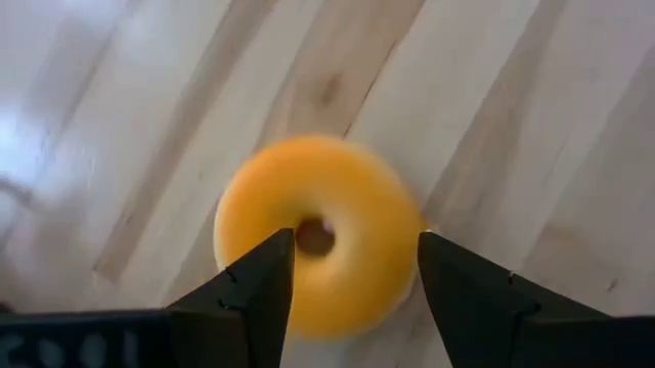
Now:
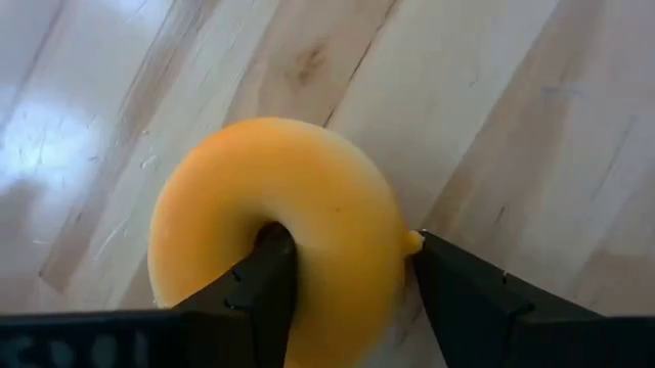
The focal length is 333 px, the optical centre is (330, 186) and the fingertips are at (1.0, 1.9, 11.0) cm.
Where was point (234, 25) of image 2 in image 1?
[267, 59]
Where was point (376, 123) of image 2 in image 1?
[383, 133]
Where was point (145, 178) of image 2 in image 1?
[192, 184]
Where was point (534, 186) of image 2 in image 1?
[498, 183]
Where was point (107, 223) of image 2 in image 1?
[156, 223]
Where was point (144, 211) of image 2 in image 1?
[189, 211]
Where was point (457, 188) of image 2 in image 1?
[446, 184]
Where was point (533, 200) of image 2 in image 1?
[498, 194]
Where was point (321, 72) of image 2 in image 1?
[340, 95]
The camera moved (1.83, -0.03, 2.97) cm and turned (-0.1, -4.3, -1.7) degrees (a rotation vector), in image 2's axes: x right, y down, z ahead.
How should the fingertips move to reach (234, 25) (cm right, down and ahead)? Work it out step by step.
Match in image 1: (267, 59)
Lens distortion: small
With the camera's turn undone = (267, 59) rotated by (0.1, 4.3, 1.7) degrees = (296, 58)
Shift in x = 296 - 234 = 62 px
Pixels from centre = 296 - 330 = -34 px
Depth = (focal length * move right - pixels from centre * move ahead) / shift = (333 * 1.83 - (-34) * 2.97) / 62 = (609.39 - (-100.98)) / 62 = 710.37 / 62 = 11.5 cm
Right of the camera = (x - centre x) * depth / focal length = (234 - 330) * 11.5 / 333 = -3.3 cm
Down from the camera = (y - centre y) * depth / focal length = (25 - 186) * 11.5 / 333 = -5.6 cm
Offset = (right, down, depth) - fingertips = (-3.3, -5.6, 11.5) - (1.0, 1.9, 11.0) = (-4.3, -7.5, 0.5) cm
If I closed now, would that point be between the fingertips? no
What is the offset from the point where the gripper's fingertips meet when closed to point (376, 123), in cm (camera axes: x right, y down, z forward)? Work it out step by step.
Match in image 1: (383, 133)
Lens distortion: small
With the camera's turn undone = (383, 133) rotated by (0.1, 4.3, 1.7) degrees = (411, 134)
Shift in x = 411 - 376 = 35 px
Pixels from centre = 411 - 330 = 81 px
Depth = (focal length * move right - pixels from centre * move ahead) / shift = (333 * 1.83 - 81 * 2.97) / 35 = (609.39 - 240.57) / 35 = 368.82 / 35 = 10.5 cm
Right of the camera = (x - centre x) * depth / focal length = (376 - 330) * 10.5 / 333 = 1.5 cm
Down from the camera = (y - centre y) * depth / focal length = (123 - 186) * 10.5 / 333 = -2.0 cm
Offset = (right, down, depth) - fingertips = (1.5, -2.0, 10.5) - (1.0, 1.9, 11.0) = (0.5, -3.9, -0.5) cm
If I closed now, would that point be between the fingertips? no
